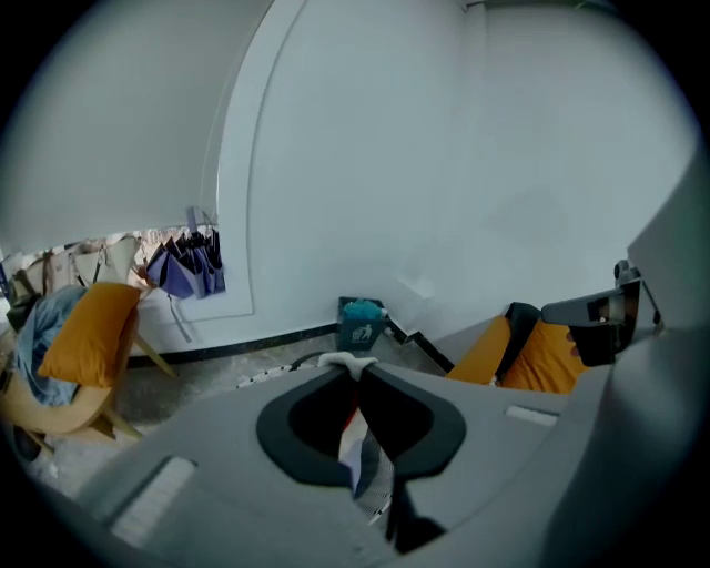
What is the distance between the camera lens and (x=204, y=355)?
0.62 meters

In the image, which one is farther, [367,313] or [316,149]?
[367,313]

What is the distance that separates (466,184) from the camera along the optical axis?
0.73 metres

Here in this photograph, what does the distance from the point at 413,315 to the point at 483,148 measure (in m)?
1.05

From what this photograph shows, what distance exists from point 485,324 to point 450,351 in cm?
28.4

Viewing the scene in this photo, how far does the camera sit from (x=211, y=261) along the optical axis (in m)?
0.47

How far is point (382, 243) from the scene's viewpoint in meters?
0.88

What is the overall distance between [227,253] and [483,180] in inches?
46.49

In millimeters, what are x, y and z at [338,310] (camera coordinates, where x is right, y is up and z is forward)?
(-84, -160, 937)

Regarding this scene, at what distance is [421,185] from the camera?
79.9 centimetres

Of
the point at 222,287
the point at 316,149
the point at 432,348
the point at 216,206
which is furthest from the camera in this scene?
the point at 432,348

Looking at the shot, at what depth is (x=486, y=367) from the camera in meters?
0.37

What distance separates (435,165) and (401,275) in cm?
70.1

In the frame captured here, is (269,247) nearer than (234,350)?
Yes

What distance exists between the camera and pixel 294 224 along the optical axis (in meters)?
0.59

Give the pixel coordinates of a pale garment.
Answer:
(357, 450)

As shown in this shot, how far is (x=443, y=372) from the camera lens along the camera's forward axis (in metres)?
0.94

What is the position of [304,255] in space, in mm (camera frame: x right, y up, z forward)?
(-206, 109, 683)
